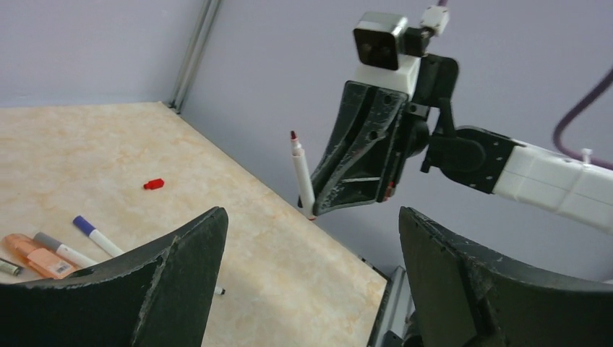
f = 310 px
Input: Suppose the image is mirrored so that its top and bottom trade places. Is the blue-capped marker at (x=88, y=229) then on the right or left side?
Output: left
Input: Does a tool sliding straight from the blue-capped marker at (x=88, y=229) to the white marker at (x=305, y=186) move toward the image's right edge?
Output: yes
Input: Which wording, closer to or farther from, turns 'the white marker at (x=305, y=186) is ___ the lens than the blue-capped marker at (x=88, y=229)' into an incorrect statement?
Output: farther from
